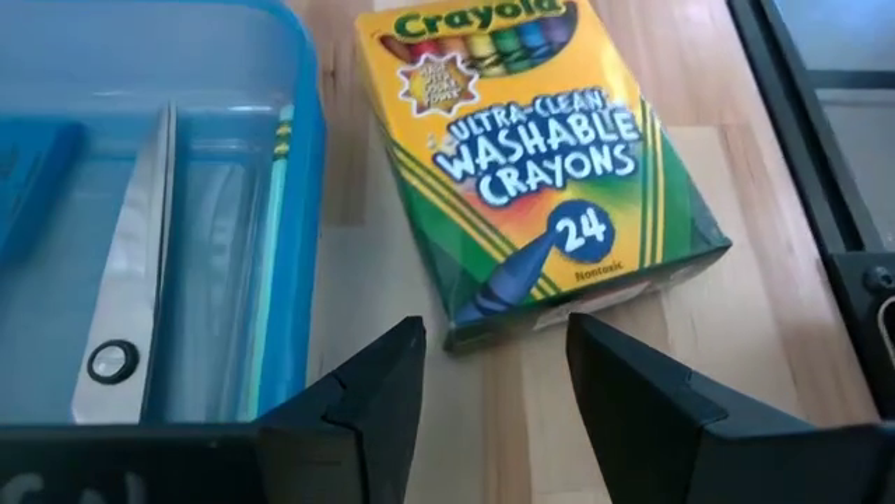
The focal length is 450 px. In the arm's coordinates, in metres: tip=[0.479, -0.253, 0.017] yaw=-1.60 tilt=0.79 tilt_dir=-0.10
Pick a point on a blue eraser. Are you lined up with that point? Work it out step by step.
Blue eraser: pixel (38, 140)
Where the gripper would land, going straight down: (493, 336)
Gap right in the image ≈ -0.126 m
Gap up in the image ≈ 0.053 m
Image right, in the arm's axes = (cos(yaw), sin(yaw)) = (cos(-1.60), sin(-1.60)) = (-0.029, -1.000)
Image up, in the arm's axes = (-sin(yaw), cos(yaw)) = (1.000, -0.029)
Move = gap right × image right + gap up × image up = -0.126 × (-0.029, -1.000) + 0.053 × (1.000, -0.029) = (0.057, 0.124) m
Target = tip + move = (0.479, -0.253) + (0.057, 0.124) = (0.536, -0.129) m
Distance to move = √(0.057² + 0.124²) = 0.136 m
Lined up (within 0.02 m)? 0.136 ≥ 0.02, so no
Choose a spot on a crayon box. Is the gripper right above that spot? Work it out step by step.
Crayon box: pixel (561, 216)
Where the gripper would land, going straight down: (493, 336)
Gap right in the image ≈ 0.014 m
Gap up in the image ≈ 0.024 m
Image right, in the arm's axes = (cos(yaw), sin(yaw)) = (cos(-1.60), sin(-1.60)) = (-0.029, -1.000)
Image up, in the arm's axes = (-sin(yaw), cos(yaw)) = (1.000, -0.029)
Move = gap right × image right + gap up × image up = 0.014 × (-0.029, -1.000) + 0.024 × (1.000, -0.029) = (0.024, -0.015) m
Target = tip + move = (0.479, -0.253) + (0.024, -0.015) = (0.503, -0.268) m
Distance to move = √(0.024² + (-0.015)²) = 0.028 m
Lined up (within 0.02 m)? 0.028 ≥ 0.02, so no
